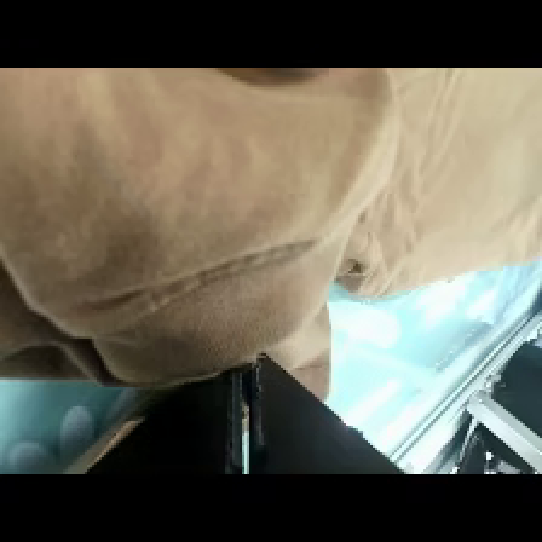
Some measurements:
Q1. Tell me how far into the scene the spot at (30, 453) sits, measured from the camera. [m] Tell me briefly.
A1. Relative to the camera, the spot at (30, 453) sits at a depth of 0.186 m.

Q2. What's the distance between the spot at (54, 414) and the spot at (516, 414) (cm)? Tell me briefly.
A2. The straight-line distance between the spot at (54, 414) and the spot at (516, 414) is 57.5 cm.

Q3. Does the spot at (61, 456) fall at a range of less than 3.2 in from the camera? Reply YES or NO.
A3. NO.

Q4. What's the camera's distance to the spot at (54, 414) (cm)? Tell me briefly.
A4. The spot at (54, 414) sits 18.7 cm from the camera.

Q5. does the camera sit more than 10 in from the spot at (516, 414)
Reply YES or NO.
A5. YES.

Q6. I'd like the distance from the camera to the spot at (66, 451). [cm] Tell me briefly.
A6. From where the picture was taken, the spot at (66, 451) is about 19.7 cm away.

